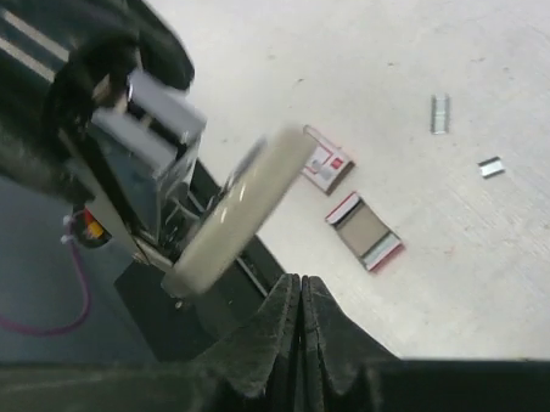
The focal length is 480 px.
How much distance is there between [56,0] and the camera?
0.284 feet

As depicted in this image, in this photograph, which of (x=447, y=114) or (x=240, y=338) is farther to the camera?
(x=447, y=114)

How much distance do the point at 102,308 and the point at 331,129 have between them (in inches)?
13.13

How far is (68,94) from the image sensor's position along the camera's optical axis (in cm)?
8.8

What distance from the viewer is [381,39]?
18.77 inches

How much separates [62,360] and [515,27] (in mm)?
599

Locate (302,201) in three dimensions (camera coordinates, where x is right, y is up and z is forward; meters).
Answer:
(0.028, 0.004, 0.473)

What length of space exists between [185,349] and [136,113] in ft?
1.424

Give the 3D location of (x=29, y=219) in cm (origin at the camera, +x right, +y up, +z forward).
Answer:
(-33.2, -1.9, 67.0)

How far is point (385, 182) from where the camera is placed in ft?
1.430

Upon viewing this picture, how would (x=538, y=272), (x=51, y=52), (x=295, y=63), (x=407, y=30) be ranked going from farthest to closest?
(x=295, y=63)
(x=407, y=30)
(x=538, y=272)
(x=51, y=52)

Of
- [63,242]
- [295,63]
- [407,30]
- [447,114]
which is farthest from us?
[63,242]

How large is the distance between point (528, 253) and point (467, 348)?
89mm

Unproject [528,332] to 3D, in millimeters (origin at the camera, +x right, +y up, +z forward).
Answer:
(193, -96, 347)

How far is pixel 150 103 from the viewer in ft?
0.317

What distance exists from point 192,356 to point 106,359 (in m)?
0.123

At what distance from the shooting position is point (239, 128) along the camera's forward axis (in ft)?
1.760

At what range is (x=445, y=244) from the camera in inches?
15.54

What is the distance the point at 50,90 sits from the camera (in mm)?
82

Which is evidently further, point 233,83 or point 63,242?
point 63,242

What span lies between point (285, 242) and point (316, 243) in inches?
1.34

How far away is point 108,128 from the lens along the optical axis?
9.5cm

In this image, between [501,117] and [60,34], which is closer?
[60,34]
